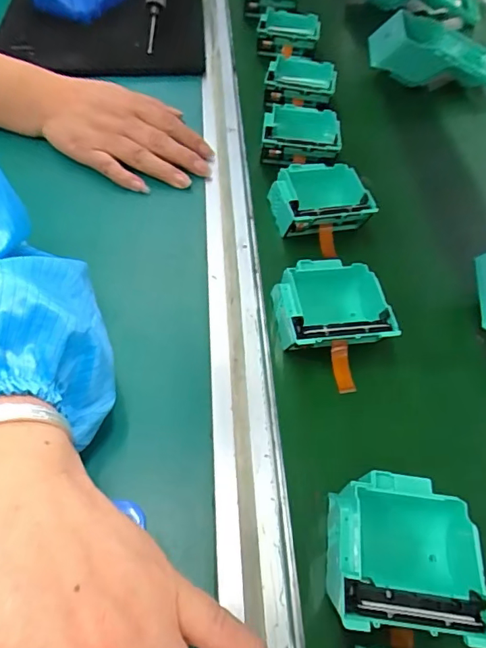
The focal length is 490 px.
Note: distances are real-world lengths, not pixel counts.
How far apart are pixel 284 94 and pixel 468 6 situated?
472 millimetres

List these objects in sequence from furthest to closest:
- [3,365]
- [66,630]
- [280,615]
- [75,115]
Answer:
[75,115] → [280,615] → [3,365] → [66,630]

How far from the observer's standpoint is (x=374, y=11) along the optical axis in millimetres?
811

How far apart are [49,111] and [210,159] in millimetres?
155

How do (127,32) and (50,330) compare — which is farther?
(127,32)

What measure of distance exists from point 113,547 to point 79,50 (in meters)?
0.67

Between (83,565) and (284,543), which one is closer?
(83,565)

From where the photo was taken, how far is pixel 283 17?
2.074 ft

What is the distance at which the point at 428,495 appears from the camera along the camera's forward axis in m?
0.27

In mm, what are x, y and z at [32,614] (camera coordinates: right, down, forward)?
(-73, 100, 167)

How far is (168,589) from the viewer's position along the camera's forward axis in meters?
0.19

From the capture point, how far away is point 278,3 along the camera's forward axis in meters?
0.67

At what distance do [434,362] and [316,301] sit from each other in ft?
0.32

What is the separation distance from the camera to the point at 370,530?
275mm

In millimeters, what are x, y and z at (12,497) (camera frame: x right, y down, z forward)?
(-92, 69, 193)

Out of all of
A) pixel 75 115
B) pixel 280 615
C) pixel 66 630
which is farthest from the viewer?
pixel 75 115

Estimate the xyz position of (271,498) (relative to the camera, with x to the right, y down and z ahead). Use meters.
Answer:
(0.017, 0.104, 0.289)

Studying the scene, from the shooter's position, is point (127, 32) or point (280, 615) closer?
point (280, 615)

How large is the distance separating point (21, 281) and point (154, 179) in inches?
9.05

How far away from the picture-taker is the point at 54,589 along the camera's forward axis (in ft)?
0.58

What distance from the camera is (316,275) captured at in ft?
1.21

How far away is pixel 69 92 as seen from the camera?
468 mm

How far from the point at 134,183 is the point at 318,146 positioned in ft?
0.57
